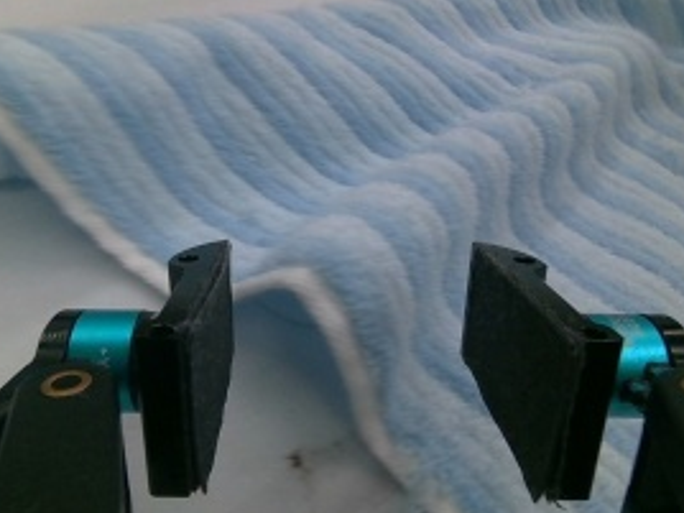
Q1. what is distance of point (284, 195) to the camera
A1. Around 6.1 inches.

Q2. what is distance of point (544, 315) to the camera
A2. Around 3.1 inches.

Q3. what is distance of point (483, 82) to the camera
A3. Around 7.7 inches.

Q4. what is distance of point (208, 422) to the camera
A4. Around 3.0 inches.

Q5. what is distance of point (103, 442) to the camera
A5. Around 2.2 inches.

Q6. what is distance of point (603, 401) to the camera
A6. Around 2.8 inches.

